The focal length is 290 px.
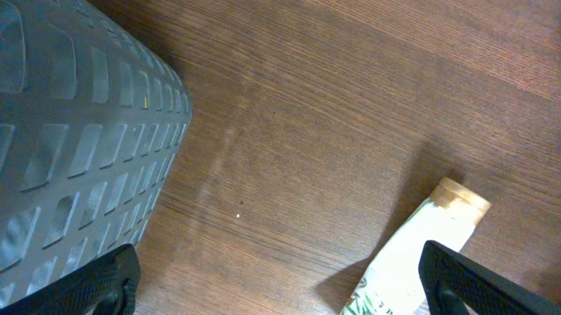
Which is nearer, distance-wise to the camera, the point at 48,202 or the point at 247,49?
the point at 48,202

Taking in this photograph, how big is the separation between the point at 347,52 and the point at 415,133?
11.2 cm

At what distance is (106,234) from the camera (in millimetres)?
186

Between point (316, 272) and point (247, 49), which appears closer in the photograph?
point (247, 49)

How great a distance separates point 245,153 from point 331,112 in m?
0.10

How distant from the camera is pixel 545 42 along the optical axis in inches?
11.25

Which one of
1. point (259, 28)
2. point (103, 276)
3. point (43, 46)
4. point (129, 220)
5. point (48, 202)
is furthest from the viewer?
point (259, 28)

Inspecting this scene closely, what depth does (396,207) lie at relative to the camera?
31.1 cm

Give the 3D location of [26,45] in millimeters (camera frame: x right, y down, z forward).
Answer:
(-83, -36, 91)

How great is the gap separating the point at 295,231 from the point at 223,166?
108mm

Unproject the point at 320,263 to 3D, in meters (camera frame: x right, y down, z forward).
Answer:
(0.044, 0.120, 0.323)

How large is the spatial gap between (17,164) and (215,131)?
0.721 ft

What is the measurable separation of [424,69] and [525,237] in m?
0.21

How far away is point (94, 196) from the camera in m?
0.15

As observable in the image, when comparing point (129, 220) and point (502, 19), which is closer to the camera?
point (129, 220)

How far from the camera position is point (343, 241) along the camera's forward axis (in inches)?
12.54

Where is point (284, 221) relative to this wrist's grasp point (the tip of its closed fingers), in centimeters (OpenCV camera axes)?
(0.4, 3.8, 22.4)

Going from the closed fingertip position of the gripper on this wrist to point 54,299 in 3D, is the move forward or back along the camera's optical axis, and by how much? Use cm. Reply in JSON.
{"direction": "back", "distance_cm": 3.4}

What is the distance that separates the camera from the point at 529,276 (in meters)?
0.31

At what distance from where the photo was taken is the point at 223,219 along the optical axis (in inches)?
12.71

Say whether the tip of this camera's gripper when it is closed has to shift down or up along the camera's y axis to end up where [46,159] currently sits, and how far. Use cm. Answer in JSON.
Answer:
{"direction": "up", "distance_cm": 3.3}

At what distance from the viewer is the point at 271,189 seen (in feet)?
1.04

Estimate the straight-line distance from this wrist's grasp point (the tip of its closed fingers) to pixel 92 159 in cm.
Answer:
10.4

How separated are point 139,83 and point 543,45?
37.5 centimetres

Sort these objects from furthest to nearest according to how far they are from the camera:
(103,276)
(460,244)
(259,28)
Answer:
(259,28)
(460,244)
(103,276)

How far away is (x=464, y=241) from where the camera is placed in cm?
26.8

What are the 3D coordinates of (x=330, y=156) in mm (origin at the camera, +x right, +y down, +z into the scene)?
(52, -2, 309)
